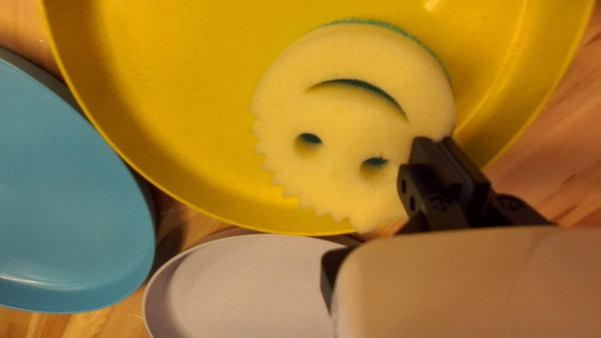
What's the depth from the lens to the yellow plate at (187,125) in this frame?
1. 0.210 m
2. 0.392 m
1. 0.210 m

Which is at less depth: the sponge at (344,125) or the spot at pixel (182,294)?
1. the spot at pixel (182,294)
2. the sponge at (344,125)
2. the sponge at (344,125)

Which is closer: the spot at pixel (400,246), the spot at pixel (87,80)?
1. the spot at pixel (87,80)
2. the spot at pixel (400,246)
2. the spot at pixel (400,246)

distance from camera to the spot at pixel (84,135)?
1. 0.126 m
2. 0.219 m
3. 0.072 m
2. 0.219 m

